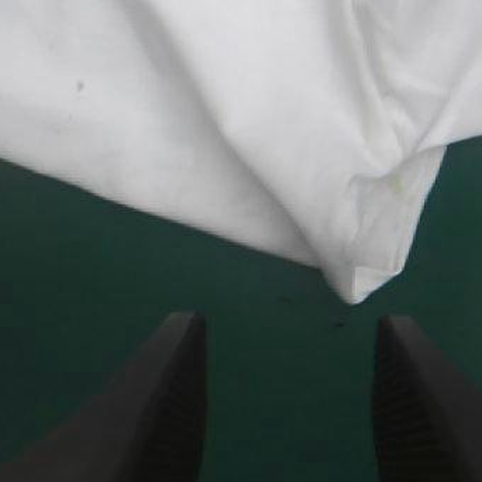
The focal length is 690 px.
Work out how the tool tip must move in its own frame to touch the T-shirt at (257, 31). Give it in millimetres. Estimate: 9 millimetres to the left, 43 millimetres up and 101 millimetres forward.
